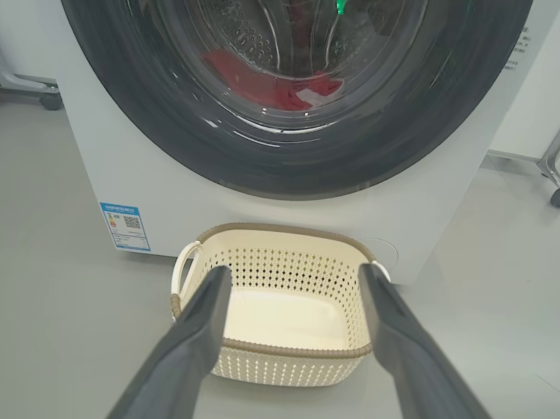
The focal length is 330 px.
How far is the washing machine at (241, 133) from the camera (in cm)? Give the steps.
Physical size ≈ 56.5 cm
Endpoints: (73, 133), (494, 133)
Size in the image = 494 - 73 = 421 px
Depth = focal length · physical size / size in the image = 330 · 56.5 / 421 = 44.3 cm
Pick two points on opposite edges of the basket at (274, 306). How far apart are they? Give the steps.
Physical size ≈ 23.7 cm
Endpoints: (264, 384), (286, 226)
Size in the image = √((286 - 264)² + (384 - 226)²) = 160 px
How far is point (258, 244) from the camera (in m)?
0.54
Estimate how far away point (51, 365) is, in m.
0.46
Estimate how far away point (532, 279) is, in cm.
73.4
